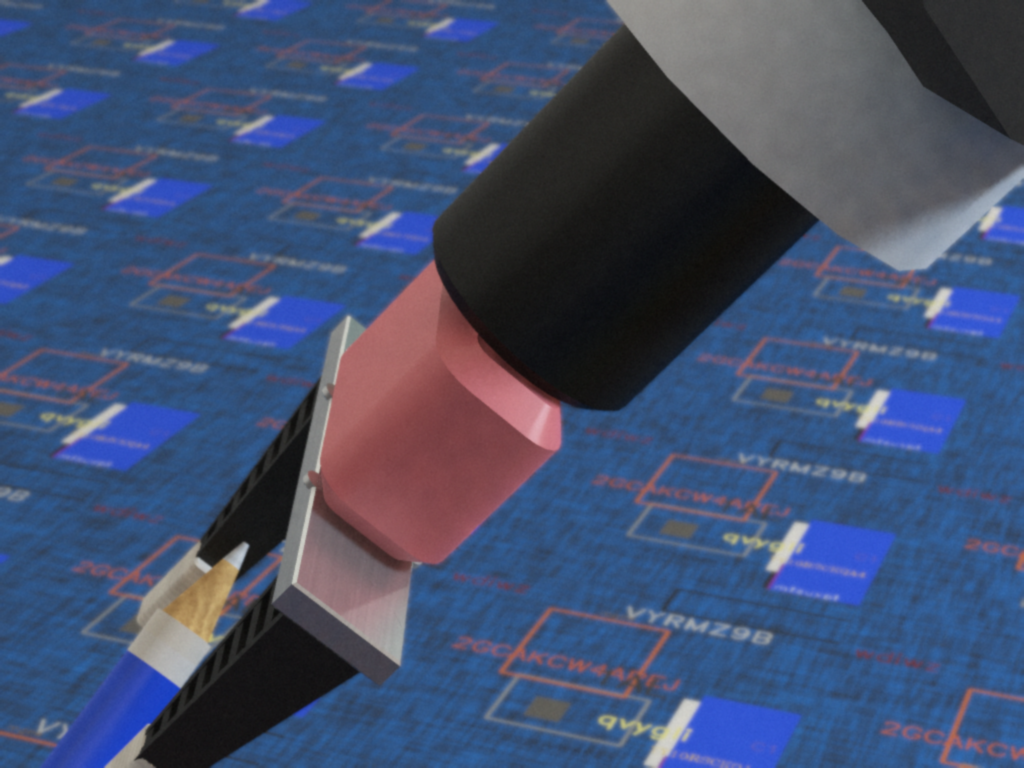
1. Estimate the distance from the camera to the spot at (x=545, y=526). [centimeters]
136.9 cm.
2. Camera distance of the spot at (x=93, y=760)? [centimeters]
43.2 cm.
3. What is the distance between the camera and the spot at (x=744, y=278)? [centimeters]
37.7 cm.
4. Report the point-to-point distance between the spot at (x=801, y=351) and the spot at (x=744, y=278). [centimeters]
128.6 cm.
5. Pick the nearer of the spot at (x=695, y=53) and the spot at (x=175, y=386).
The spot at (x=695, y=53).
